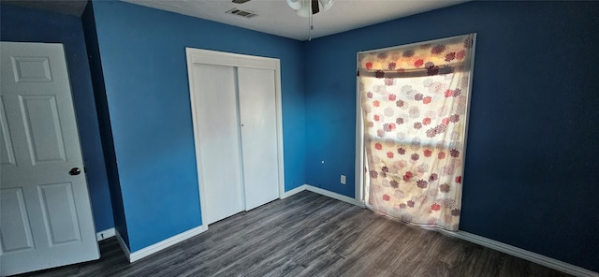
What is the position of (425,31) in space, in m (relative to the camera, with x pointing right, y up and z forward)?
(1.29, 1.10, 2.48)

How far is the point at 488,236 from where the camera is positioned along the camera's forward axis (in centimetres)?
234

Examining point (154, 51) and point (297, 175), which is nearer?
point (154, 51)

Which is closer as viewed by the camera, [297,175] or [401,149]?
[401,149]

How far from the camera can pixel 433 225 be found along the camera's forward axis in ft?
8.64

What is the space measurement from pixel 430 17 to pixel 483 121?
45.3 inches

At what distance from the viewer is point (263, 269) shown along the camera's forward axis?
7.05 ft

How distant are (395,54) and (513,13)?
0.99 metres

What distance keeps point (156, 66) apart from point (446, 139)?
2.92 m

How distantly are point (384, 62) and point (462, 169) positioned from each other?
1.41 metres

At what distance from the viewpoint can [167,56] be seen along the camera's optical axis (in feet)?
7.63

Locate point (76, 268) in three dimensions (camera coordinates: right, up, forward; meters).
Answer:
(-2.03, -1.18, 2.20)

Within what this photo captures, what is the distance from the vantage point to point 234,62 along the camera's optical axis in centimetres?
284

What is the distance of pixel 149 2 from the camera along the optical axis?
2.08 metres

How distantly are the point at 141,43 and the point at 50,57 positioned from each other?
69cm

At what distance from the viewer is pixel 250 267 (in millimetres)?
2174

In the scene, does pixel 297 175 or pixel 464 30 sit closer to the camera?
pixel 464 30

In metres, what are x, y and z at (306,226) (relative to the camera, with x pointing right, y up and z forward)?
(0.08, -1.04, 2.83)

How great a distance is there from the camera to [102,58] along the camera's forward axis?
6.48 ft

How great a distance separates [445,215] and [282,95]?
2459 mm

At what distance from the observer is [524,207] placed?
6.95ft
